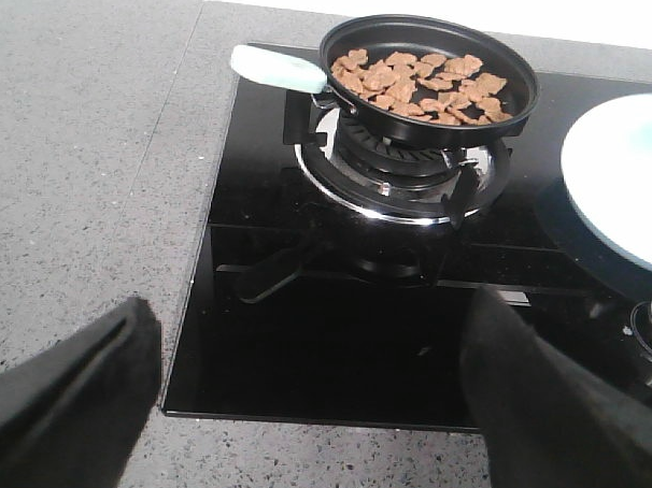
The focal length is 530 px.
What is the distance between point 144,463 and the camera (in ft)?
0.88

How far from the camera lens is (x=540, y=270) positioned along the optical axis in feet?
1.25

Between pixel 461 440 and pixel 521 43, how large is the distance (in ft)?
1.70

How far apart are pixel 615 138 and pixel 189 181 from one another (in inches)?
13.71

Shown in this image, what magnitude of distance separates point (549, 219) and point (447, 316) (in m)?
0.14

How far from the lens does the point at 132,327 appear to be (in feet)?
0.31

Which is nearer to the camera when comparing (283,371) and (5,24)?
(283,371)

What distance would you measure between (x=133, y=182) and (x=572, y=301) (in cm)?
32.9

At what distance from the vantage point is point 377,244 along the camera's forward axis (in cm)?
38.1

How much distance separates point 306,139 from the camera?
418 millimetres

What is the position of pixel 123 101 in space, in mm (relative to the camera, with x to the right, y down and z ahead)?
(-181, -127, 469)

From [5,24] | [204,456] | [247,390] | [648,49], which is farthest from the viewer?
[648,49]

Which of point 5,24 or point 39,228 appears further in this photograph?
point 5,24

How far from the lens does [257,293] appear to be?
34.0 cm

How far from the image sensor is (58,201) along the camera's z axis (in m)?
0.38

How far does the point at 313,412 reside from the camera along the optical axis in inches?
11.50

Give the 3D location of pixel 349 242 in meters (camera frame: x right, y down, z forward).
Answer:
(0.017, -0.001, 0.379)

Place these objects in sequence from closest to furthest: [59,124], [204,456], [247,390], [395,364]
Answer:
[204,456]
[247,390]
[395,364]
[59,124]

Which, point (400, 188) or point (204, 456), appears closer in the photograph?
point (204, 456)

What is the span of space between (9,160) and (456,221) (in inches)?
13.40

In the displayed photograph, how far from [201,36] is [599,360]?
485 mm

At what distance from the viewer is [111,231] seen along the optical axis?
1.201 feet

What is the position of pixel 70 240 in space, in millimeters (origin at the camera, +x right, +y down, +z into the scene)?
(-172, -3, 357)
